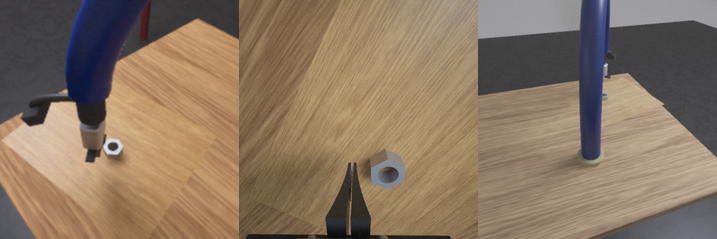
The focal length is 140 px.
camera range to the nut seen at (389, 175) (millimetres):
176
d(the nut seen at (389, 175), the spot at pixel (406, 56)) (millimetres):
137
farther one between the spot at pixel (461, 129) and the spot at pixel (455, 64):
spot at pixel (461, 129)
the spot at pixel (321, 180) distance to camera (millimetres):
193
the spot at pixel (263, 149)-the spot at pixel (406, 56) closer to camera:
spot at pixel (406, 56)
